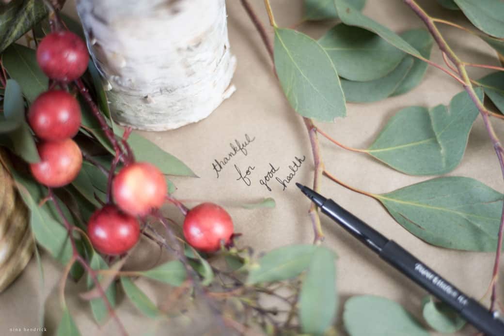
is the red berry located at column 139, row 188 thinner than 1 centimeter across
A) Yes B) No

B

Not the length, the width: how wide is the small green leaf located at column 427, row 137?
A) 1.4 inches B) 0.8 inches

A

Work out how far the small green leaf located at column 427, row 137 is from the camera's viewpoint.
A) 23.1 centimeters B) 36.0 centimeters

B

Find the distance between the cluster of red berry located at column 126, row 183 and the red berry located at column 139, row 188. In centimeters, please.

0.5 centimeters

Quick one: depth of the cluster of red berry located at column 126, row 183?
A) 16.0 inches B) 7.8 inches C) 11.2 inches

C

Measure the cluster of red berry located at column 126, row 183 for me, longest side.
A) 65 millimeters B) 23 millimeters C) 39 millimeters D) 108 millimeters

D

